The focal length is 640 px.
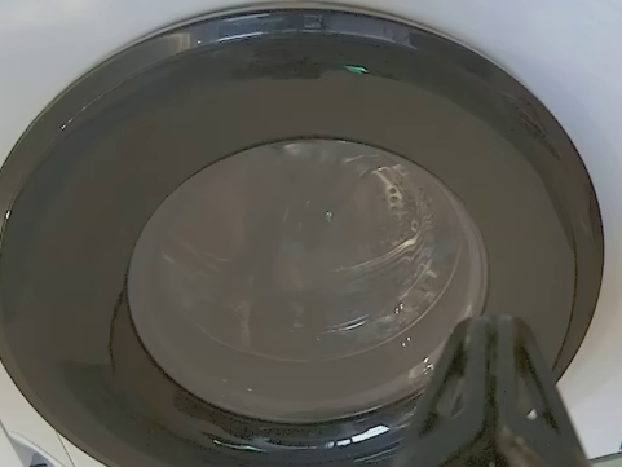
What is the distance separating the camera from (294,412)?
0.641m

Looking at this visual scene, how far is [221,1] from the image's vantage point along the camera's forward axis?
1.483ft

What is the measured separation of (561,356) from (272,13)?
0.396 m

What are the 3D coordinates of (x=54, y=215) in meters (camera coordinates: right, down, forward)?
(-0.172, -0.012, 0.504)

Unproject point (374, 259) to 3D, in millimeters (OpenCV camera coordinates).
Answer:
(56, 24, 578)

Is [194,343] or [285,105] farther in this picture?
[194,343]

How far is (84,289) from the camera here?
54.3 centimetres

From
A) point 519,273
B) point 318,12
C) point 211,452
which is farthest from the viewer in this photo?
point 211,452

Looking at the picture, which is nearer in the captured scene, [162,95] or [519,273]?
[162,95]

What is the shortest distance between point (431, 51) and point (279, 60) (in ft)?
0.325

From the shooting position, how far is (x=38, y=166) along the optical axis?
1.571ft

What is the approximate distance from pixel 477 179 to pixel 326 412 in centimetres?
28.6

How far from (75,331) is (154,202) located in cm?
12.6

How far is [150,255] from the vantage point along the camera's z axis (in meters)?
0.556

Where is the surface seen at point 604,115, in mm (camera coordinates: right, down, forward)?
(238, -98, 491)

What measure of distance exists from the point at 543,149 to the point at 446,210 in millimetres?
104

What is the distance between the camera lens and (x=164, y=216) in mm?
538

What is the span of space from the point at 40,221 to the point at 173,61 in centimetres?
15.5

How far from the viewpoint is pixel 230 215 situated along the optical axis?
547 millimetres

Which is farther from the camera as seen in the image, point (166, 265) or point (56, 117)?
point (166, 265)

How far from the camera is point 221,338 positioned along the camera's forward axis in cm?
60.9

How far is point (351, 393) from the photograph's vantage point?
639 mm

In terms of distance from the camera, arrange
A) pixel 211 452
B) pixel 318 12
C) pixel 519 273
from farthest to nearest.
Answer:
pixel 211 452
pixel 519 273
pixel 318 12
